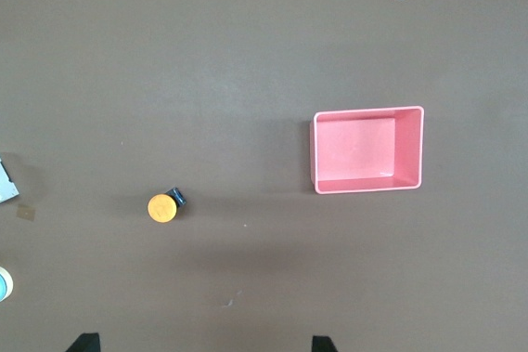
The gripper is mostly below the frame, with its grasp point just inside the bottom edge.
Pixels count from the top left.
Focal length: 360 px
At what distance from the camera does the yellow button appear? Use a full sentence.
The image puts the yellow button at a depth of 490 mm.
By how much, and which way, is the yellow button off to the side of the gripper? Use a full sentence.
Relative to the jaws, the side-to-side position of the yellow button is 81 mm left.
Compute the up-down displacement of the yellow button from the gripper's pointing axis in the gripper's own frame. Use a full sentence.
In the gripper's frame, the yellow button's up/down displacement from the approach line is 30 mm up.
